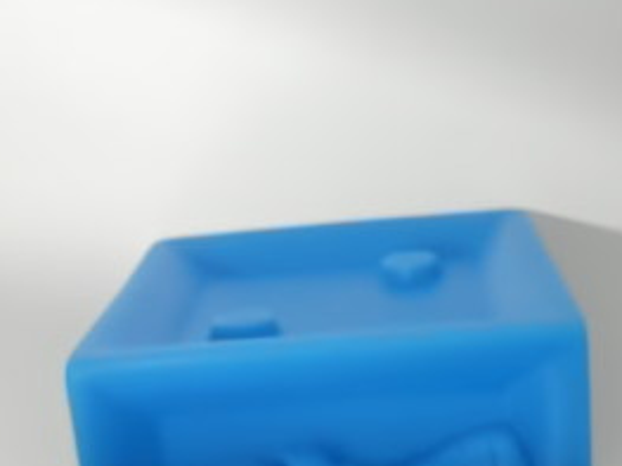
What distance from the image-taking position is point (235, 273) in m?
0.161

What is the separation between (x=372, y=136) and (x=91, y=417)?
0.065 meters

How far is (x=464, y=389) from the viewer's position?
0.397ft

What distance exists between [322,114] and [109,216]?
33mm

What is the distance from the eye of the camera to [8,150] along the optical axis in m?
0.170

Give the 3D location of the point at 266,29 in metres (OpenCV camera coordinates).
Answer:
(-0.006, -0.027, 0.165)

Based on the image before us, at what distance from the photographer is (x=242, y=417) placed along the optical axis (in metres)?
0.122

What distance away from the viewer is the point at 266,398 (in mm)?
122

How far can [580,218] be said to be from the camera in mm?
169

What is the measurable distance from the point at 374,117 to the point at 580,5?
0.103 ft

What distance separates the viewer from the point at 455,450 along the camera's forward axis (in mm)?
122

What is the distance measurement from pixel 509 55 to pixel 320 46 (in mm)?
26

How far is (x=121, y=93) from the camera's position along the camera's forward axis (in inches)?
6.60

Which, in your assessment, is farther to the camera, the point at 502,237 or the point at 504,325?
the point at 502,237

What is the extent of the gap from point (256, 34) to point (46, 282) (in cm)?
4.7

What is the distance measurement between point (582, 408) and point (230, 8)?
76 mm

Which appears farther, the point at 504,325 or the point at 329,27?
the point at 329,27

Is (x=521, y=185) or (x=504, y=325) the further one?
(x=521, y=185)

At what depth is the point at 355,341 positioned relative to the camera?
121mm

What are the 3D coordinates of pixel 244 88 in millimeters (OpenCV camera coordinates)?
(-9, -20, 167)

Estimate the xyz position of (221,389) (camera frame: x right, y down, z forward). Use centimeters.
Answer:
(-0.9, 1.6, 12.1)
